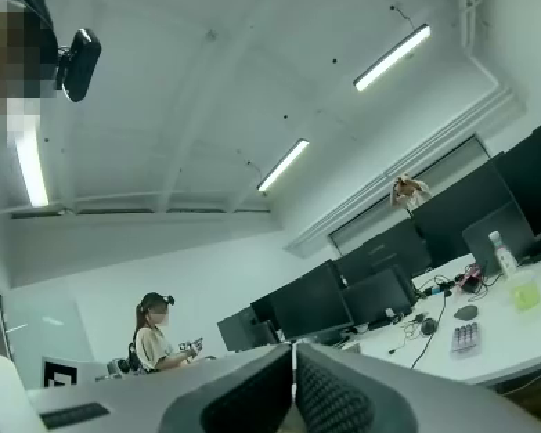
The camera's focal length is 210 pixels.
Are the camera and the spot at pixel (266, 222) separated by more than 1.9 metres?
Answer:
yes
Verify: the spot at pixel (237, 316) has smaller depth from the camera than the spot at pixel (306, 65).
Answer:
yes
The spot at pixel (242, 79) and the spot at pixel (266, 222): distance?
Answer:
roughly 2.91 metres
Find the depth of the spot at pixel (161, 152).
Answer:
roughly 2.72 metres
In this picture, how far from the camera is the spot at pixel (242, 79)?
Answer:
roughly 2.31 metres
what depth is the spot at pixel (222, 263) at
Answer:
roughly 3.40 metres
